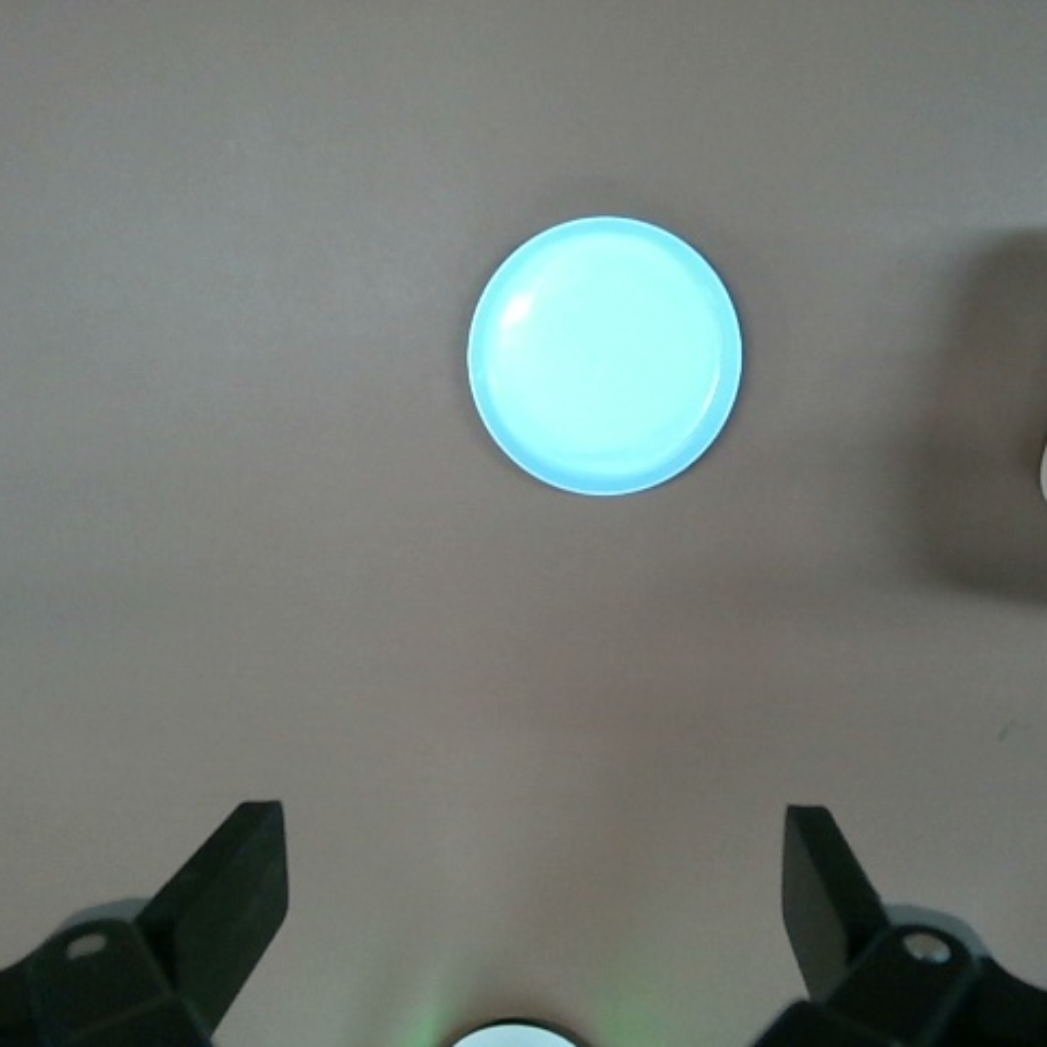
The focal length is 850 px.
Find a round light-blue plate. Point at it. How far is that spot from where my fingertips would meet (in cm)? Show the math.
Where the fingertips would meet: pixel (534, 852), depth ≈ 16.4 cm
Round light-blue plate: pixel (607, 328), depth ≈ 57.9 cm
Ahead = object depth - fingertip depth = 57.9 - 16.4 = 41.5 cm
Right of the fingertips ≈ 2.4 cm
Down from the fingertips ≈ -20.2 cm
Straight-line distance = sqrt(ahead^2 + right^2 + down^2) = sqrt(41.5^2 + 2.4^2 + (-20.2)^2) = 46.2 cm
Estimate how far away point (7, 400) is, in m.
0.610
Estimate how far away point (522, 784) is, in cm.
66.3
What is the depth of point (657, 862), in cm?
67.4
